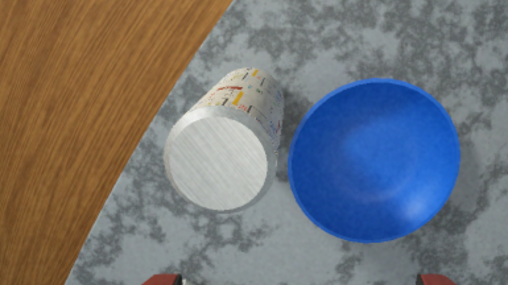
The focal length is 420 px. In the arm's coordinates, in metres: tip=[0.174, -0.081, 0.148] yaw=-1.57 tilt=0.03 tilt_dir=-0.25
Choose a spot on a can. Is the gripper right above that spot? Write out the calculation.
Can: at (227, 143)
Going straight down, the gripper lands at: (297, 113)
Offset right in the picture ≈ -0.031 m
Offset up in the picture ≈ 0.020 m (as if seen from straight overhead; perspective puts the point's pixel below the landing spot)
Picture right, in the arm's axes = (cos(yaw), sin(yaw)) = (cos(-1.57), sin(-1.57)) = (0.001, -1.000)
Picture up, in the arm's axes = (-sin(yaw), cos(yaw)) = (1.000, 0.001)
Move = offset right × picture right + offset up × picture up = -0.031 × (0.001, -1.000) + 0.020 × (1.000, 0.001) = (0.020, 0.031) m
Target = tip + move = (0.174, -0.081) + (0.020, 0.031) = (0.194, -0.050) m
Distance to move = √(0.020² + 0.031²) = 0.037 m
Lined up (within 0.02 m)? 0.037 ≥ 0.02, so no
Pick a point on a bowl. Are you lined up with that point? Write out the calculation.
Bowl: at (374, 160)
Going straight down, the gripper lands at: (297, 113)
Offset right in the picture ≈ 0.060 m
Offset up in the picture ≈ -0.036 m
Picture right, in the arm's axes = (cos(yaw), sin(yaw)) = (cos(-1.57), sin(-1.57)) = (0.001, -1.000)
Picture up, in the arm's axes = (-sin(yaw), cos(yaw)) = (1.000, 0.001)
Move = offset right × picture right + offset up × picture up = 0.060 × (0.001, -1.000) + (-0.036) × (1.000, 0.001) = (-0.036, -0.060) m
Target = tip + move = (0.174, -0.081) + (-0.036, -0.060) = (0.138, -0.141) m
Distance to move = √((-0.036)² + (-0.060)²) = 0.070 m
Lined up (within 0.02 m)? 0.070 ≥ 0.02, so no
